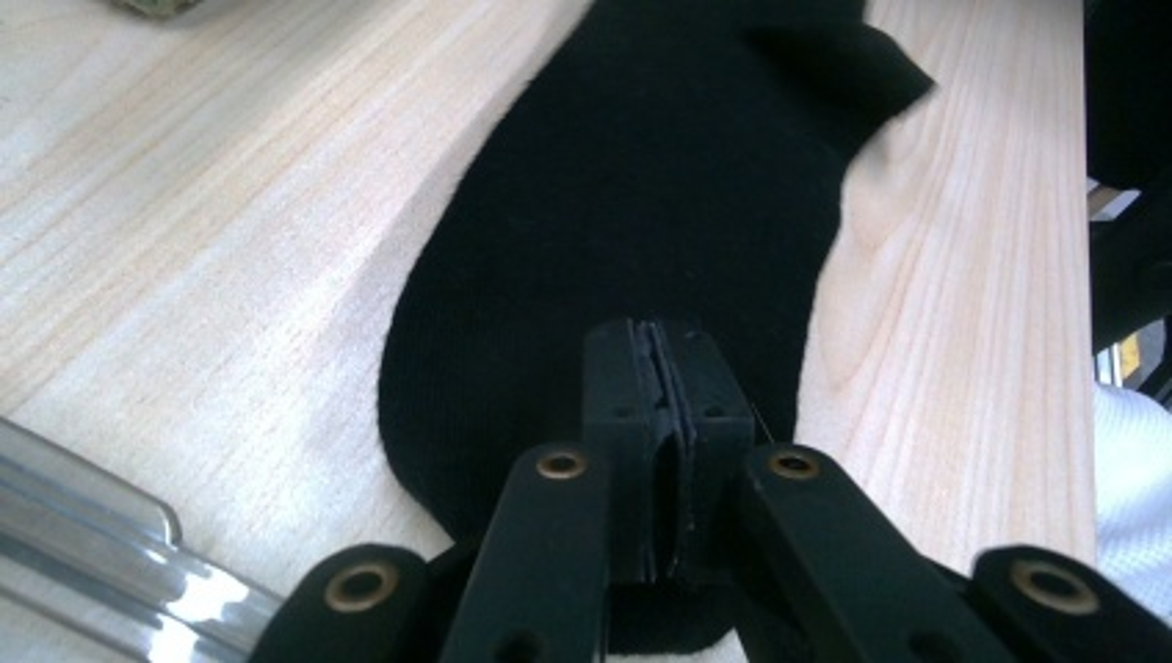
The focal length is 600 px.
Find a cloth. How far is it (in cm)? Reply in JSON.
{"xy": [645, 205], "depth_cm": 13.6}
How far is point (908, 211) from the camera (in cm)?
16.6
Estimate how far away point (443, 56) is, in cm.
13.9
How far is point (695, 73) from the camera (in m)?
0.158
